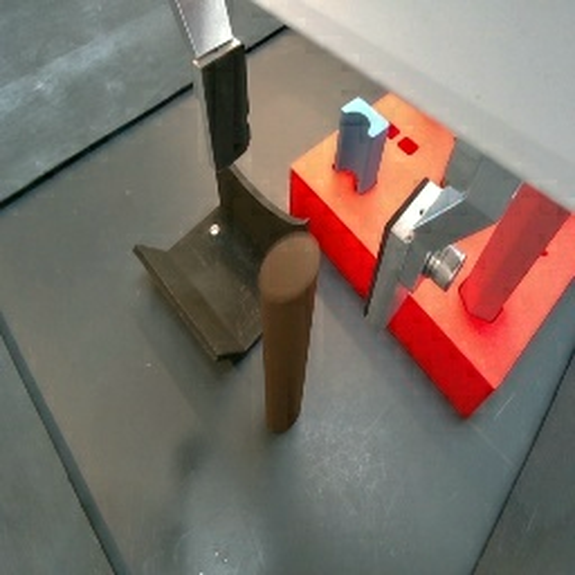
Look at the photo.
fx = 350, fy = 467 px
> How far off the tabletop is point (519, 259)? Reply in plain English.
Its height is 0.107 m.
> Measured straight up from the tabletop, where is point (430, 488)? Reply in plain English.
Its height is 0.000 m.
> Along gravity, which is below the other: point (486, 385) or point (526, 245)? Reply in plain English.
Point (486, 385) is lower.
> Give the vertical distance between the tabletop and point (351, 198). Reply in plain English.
Its height is 0.050 m.
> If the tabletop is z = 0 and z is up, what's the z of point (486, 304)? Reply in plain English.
It's 0.064 m up.
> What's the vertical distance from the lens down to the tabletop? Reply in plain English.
It's 0.285 m up.
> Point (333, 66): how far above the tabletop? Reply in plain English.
Its height is 0.000 m.
